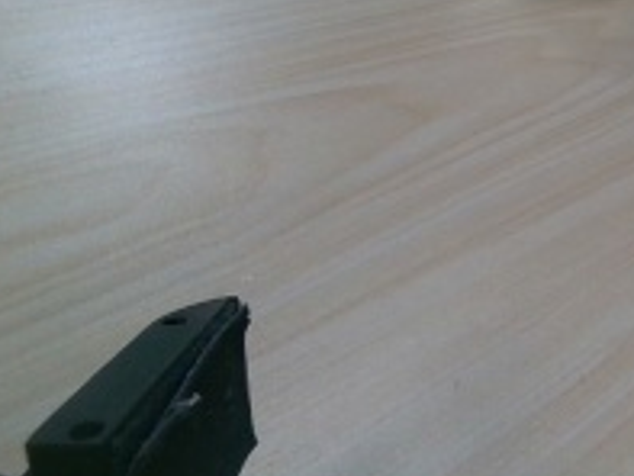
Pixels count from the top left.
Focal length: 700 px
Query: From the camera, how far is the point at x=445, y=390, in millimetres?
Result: The camera sees the point at x=445, y=390 at a depth of 158 millimetres.
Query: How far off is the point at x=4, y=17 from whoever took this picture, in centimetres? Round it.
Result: From where the picture was taken, the point at x=4, y=17 is about 23 centimetres away.
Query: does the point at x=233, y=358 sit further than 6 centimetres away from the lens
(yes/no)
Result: yes
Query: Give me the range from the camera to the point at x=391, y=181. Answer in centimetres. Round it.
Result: From the lens, the point at x=391, y=181 is about 20 centimetres away.
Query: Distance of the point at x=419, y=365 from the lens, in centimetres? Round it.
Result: The depth of the point at x=419, y=365 is 16 centimetres.
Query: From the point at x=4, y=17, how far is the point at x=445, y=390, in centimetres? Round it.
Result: The Euclidean distance from the point at x=4, y=17 to the point at x=445, y=390 measures 17 centimetres.
